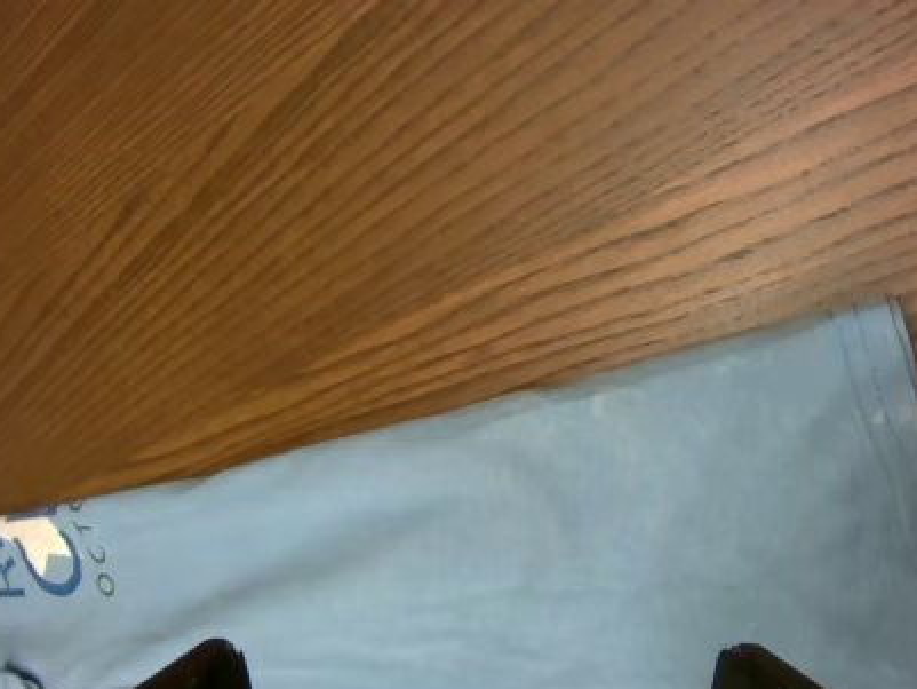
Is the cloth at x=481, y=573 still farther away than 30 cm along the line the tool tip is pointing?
No
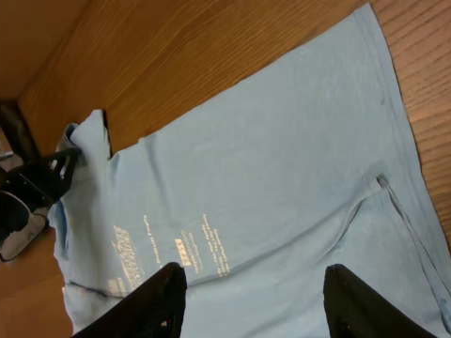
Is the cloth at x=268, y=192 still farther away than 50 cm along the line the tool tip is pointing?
No
